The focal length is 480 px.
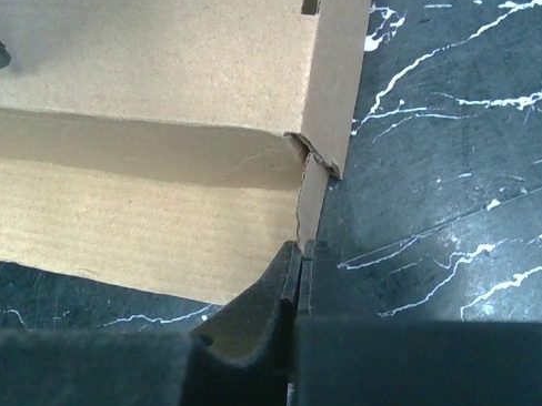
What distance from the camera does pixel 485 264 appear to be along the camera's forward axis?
0.141m

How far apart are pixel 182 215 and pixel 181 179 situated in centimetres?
1.3

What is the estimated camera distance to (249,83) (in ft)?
0.380

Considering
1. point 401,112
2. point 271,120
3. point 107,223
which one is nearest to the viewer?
point 271,120

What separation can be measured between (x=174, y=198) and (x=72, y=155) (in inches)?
1.43

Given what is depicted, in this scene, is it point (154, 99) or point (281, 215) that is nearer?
point (154, 99)

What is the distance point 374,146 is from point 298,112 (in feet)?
0.176

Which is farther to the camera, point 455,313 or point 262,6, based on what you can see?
point 455,313

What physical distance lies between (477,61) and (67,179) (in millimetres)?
150

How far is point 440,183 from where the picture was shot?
0.149 meters

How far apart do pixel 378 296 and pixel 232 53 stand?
84 millimetres

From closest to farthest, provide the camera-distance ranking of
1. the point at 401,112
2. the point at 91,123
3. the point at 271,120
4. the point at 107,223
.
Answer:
the point at 271,120 < the point at 91,123 < the point at 401,112 < the point at 107,223

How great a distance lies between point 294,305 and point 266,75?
2.15 inches

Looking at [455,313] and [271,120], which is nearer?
[271,120]

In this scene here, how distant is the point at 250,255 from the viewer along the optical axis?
0.161m

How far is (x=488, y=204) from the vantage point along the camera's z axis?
0.144 metres

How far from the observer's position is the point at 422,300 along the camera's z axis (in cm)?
14.5

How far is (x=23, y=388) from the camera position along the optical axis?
33 mm

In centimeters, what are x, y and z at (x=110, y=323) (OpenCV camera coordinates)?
(-5.5, 4.2, 17.5)

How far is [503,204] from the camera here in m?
0.142

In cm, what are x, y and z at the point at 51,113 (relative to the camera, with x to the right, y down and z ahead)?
(-5.7, -2.4, 13.3)

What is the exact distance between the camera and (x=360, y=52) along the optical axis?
157 millimetres

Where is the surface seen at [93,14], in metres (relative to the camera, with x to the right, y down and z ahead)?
(-0.046, -0.050, 0.132)
